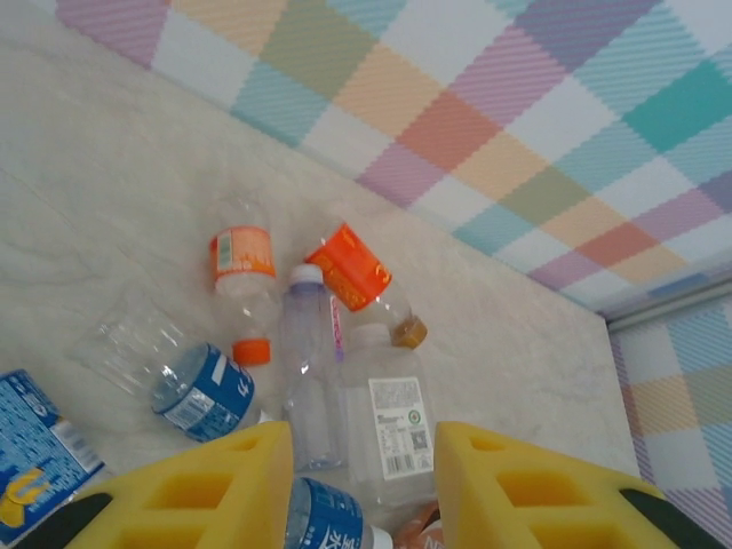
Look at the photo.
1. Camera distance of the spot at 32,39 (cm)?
Approximately 40.3cm.
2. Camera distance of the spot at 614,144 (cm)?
Approximately 51.7cm.
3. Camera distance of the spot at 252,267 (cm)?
Approximately 37.0cm.
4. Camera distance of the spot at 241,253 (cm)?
Approximately 37.0cm.
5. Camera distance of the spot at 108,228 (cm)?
Approximately 37.3cm.
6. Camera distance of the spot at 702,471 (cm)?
Approximately 68.1cm.
